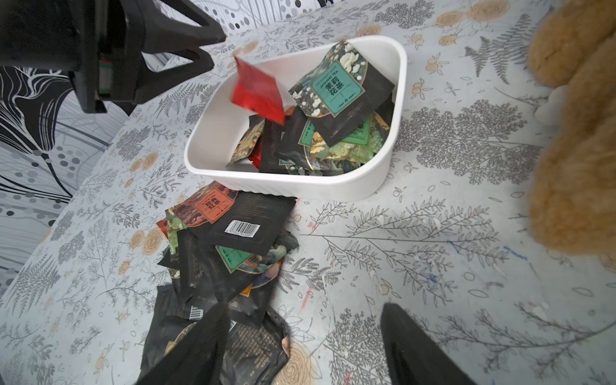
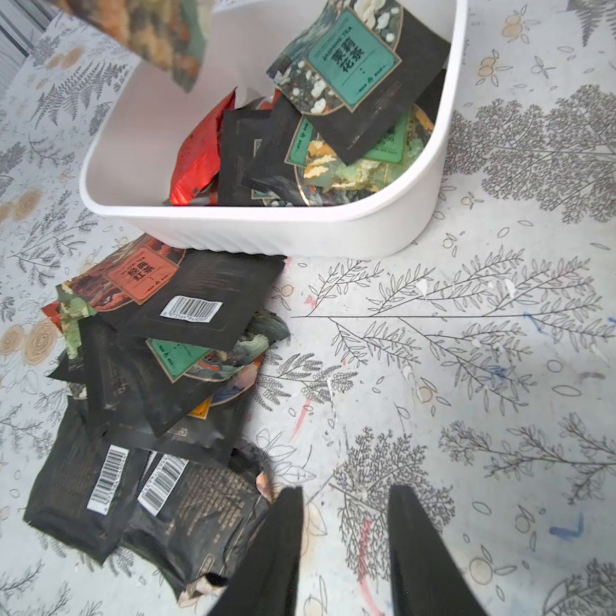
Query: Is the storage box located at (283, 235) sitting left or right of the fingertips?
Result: Left
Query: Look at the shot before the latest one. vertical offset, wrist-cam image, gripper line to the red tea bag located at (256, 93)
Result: 7.3 centimeters up
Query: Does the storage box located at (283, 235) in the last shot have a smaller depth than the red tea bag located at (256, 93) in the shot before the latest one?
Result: Yes
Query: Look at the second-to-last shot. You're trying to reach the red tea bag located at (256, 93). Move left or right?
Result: Left
